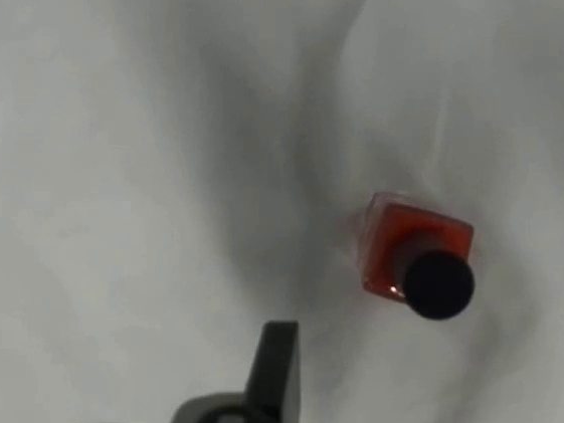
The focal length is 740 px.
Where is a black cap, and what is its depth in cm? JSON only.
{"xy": [438, 284], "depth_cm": 17.5}
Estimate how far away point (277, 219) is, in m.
0.249
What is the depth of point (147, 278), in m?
0.249
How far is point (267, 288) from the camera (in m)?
0.252
